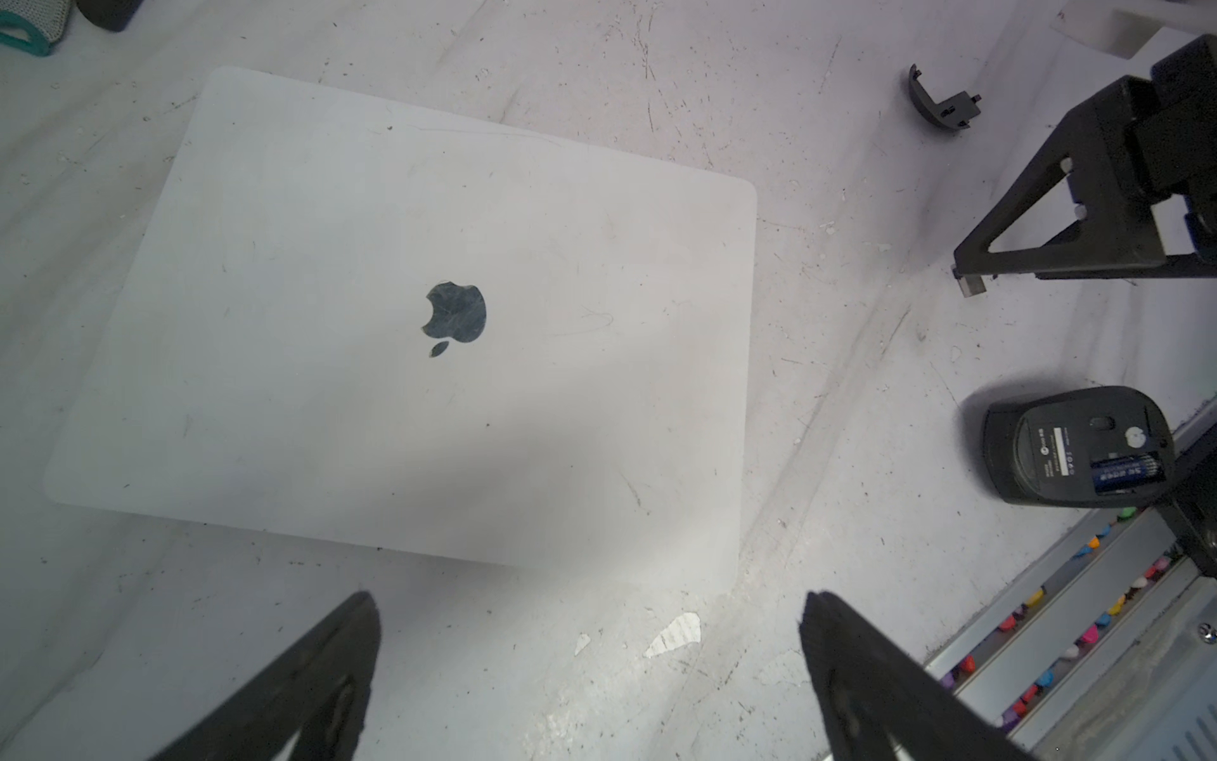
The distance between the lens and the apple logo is 0.21 m.
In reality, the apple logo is 0.03 m wide.
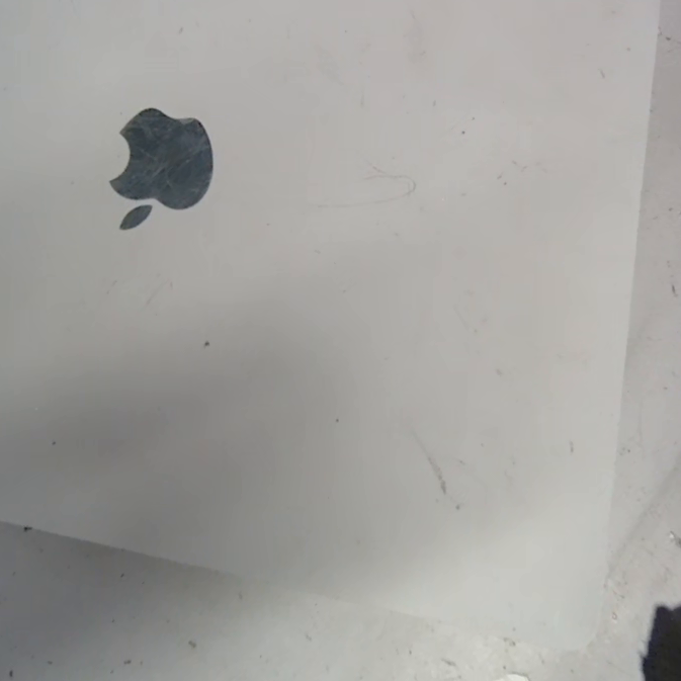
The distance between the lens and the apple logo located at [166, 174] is 0.21 m.
